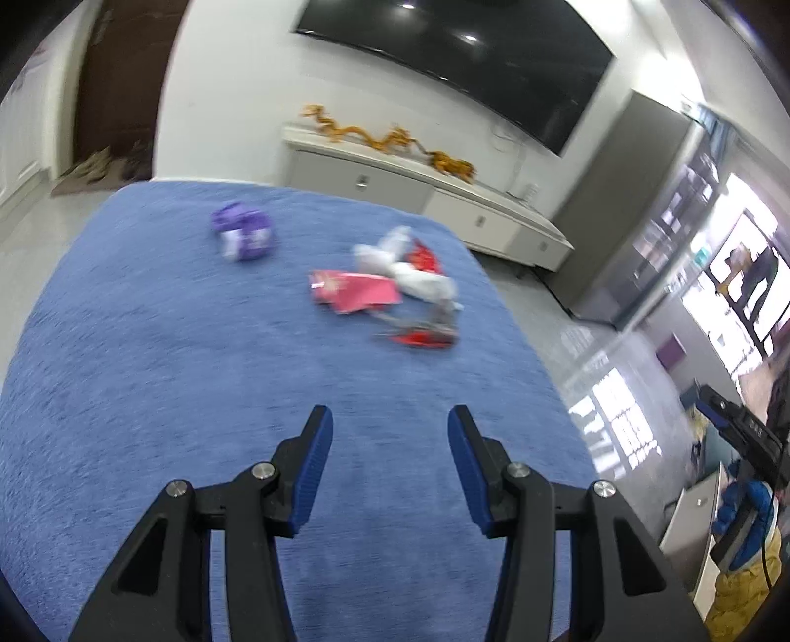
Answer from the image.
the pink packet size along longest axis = 8.7 cm
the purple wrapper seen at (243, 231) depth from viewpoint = 26.4 cm
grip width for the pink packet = 3.8 cm
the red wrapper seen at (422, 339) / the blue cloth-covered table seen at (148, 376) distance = 24.1 cm
